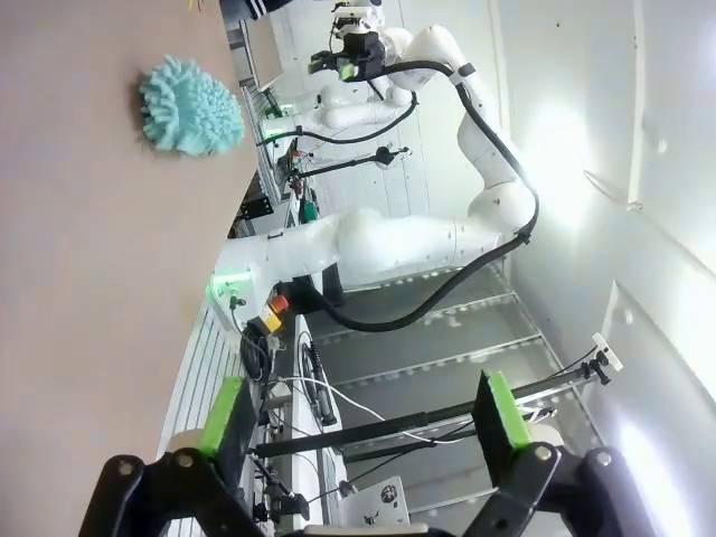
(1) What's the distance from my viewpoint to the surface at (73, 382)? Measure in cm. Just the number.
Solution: 22.7
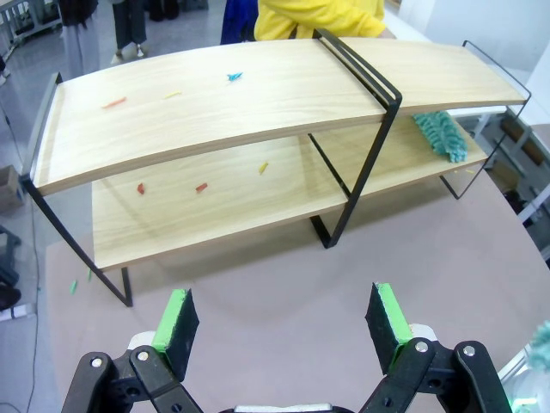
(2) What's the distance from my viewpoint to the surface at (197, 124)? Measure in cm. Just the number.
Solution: 30.6
